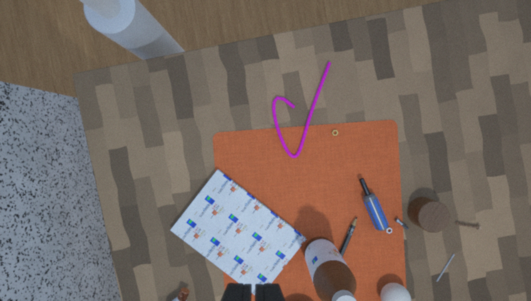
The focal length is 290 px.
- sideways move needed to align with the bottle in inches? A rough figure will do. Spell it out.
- four inches right
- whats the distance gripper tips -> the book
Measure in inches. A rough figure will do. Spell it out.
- eighteen inches
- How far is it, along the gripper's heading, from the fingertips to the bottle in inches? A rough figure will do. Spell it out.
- twelve inches
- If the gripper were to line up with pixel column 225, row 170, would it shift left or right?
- left
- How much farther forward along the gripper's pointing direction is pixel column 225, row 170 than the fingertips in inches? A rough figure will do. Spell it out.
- seventeen inches
